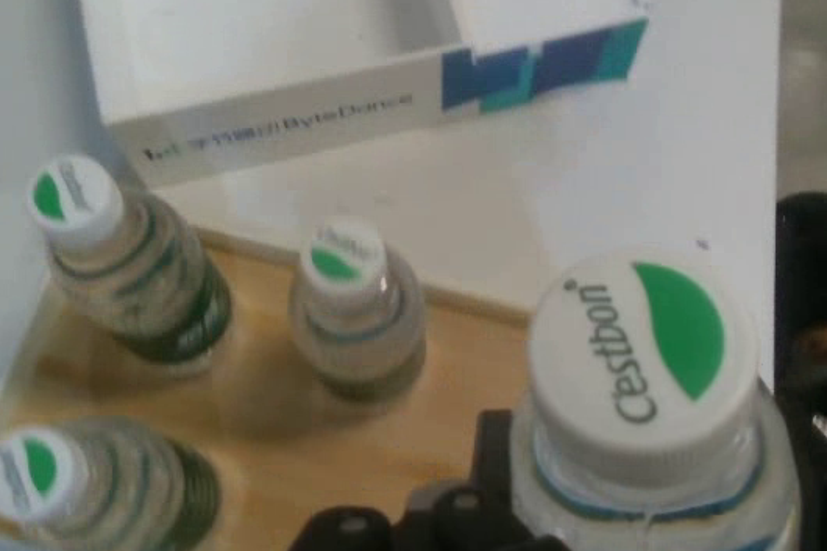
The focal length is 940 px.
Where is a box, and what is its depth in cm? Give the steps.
Pixel: (351, 27)
Edge pixels: (89, 50), (635, 50)
Size in pixels = 635 - 89 = 546 px
True size ≈ 31.8 cm
Depth = focal length · true size / size in pixels = 940 · 31.8 / 546 = 54.7 cm
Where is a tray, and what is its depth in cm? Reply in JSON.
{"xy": [445, 384], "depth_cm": 53.2}
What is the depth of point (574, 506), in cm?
14.8
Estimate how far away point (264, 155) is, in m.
0.566
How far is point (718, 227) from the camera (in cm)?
57.4
